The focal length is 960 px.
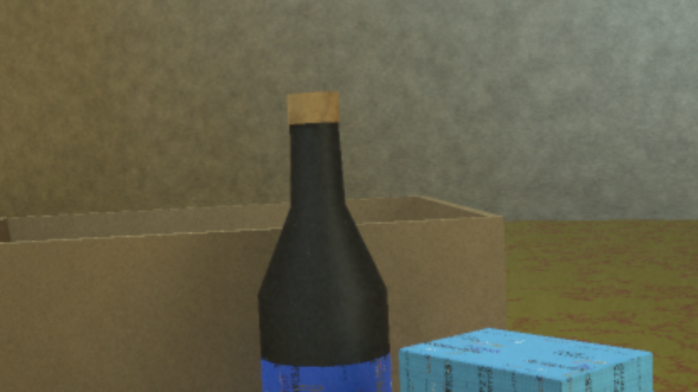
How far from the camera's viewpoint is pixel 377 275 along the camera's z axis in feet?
1.804

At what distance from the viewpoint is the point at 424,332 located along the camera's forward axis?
2.034ft

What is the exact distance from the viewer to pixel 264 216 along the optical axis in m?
0.898

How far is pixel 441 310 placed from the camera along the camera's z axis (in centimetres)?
62.0

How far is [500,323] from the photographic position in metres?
0.624

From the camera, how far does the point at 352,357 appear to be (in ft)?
1.729
